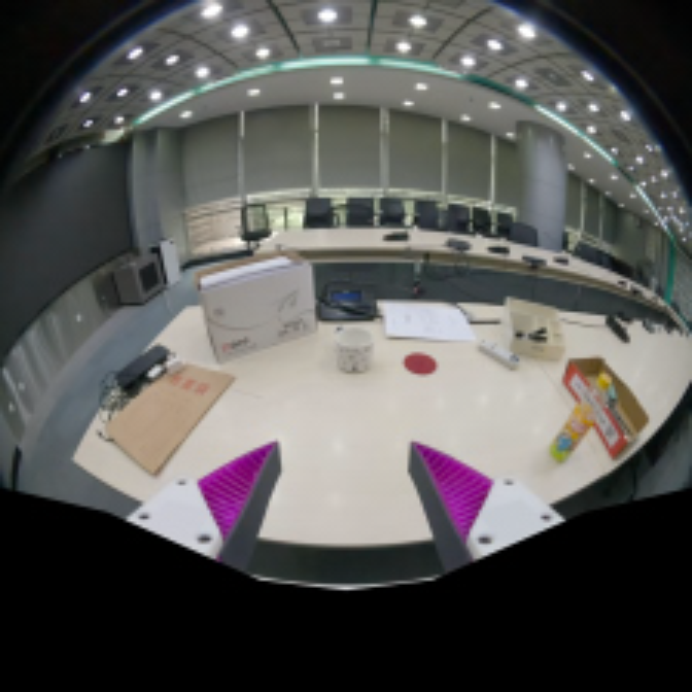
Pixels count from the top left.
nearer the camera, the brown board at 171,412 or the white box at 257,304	brown board
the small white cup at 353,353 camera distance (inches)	25.0
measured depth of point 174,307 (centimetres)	294.8
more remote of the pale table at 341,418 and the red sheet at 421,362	red sheet
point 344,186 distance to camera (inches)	183.5
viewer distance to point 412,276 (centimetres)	224.6
